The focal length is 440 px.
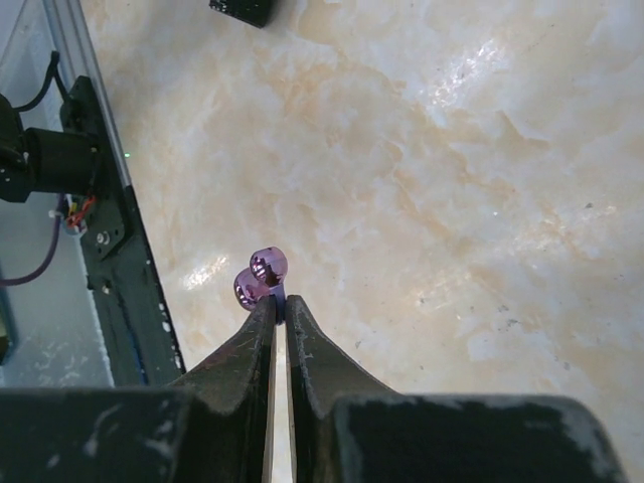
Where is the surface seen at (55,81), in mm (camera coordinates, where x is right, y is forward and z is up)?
(-305, 476, 184)

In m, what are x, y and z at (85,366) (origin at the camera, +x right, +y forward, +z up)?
(-0.269, 0.473, -0.142)

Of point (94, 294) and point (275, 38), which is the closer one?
point (275, 38)

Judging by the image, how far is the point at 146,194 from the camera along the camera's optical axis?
0.399m

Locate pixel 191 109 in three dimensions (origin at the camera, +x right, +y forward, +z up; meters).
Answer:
(-0.109, 0.355, 0.110)

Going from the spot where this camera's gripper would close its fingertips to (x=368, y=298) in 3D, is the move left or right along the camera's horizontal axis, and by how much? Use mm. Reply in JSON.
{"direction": "right", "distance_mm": 41}

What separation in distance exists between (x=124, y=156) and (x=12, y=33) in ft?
1.229

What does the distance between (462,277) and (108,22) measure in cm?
43.9

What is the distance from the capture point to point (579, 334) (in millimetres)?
194

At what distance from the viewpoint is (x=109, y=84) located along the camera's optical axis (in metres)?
0.439

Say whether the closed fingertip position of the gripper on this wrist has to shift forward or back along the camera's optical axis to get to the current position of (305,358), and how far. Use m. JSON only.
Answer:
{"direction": "back", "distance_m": 0.058}

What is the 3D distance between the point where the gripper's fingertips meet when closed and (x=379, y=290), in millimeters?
115

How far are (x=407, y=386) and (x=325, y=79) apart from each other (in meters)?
0.189

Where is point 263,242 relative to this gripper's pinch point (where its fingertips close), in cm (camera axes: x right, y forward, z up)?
(-2.9, 16.1, 2.1)

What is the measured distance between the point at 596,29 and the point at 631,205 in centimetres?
7.5

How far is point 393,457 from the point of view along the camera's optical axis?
0.032 meters

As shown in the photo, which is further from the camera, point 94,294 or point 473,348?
point 94,294

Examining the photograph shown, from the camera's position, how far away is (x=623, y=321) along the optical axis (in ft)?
0.606

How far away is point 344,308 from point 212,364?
0.186 m

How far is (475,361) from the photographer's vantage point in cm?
22.1

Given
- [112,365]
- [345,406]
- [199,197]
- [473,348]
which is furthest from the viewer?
[112,365]

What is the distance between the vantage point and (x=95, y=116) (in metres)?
0.440

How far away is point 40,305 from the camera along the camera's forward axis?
54.8 centimetres

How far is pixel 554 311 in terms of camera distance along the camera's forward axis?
7.86 inches

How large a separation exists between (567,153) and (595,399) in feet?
0.350

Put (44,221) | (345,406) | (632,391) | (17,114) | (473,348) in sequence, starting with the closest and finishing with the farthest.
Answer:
1. (345,406)
2. (632,391)
3. (473,348)
4. (17,114)
5. (44,221)
